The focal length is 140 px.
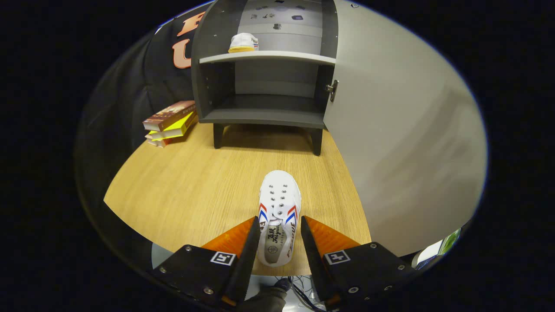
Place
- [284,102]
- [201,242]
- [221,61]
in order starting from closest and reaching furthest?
1. [201,242]
2. [221,61]
3. [284,102]

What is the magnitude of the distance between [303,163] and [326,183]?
9.4 centimetres

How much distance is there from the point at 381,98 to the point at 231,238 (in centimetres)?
25.6

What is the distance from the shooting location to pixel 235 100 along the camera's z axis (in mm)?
442

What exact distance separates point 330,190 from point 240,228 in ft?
0.867

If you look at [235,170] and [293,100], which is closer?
[235,170]

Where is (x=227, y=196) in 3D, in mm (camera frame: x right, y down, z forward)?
(-122, 89, 297)

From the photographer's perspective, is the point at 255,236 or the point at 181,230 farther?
the point at 181,230

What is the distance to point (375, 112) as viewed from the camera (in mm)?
161

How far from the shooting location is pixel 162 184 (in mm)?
286

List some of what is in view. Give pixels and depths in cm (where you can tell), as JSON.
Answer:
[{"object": "tabletop", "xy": [186, 190], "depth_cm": 28.9}, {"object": "square black-and-white marker", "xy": [223, 258], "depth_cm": 6.1}, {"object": "white shoe", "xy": [279, 208]}, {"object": "cabinet", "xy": [264, 117], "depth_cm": 34.2}, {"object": "metal hinge", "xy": [333, 90], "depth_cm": 27.3}]

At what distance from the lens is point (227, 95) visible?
44.6cm

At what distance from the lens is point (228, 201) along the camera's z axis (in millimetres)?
286

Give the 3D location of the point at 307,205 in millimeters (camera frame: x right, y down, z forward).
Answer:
(56, 110, 294)

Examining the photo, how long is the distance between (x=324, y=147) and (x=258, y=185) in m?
0.275

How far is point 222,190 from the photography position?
0.305 m

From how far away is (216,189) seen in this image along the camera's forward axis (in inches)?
12.03

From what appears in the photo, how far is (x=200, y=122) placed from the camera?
1.066 ft
